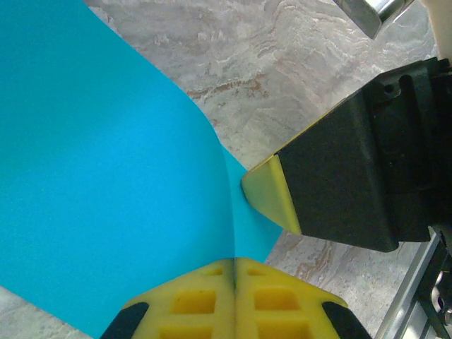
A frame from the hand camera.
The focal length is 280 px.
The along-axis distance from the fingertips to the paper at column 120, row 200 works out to 3.0cm.
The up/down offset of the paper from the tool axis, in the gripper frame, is 1.0cm up.
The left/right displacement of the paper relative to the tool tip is 4.7cm left.
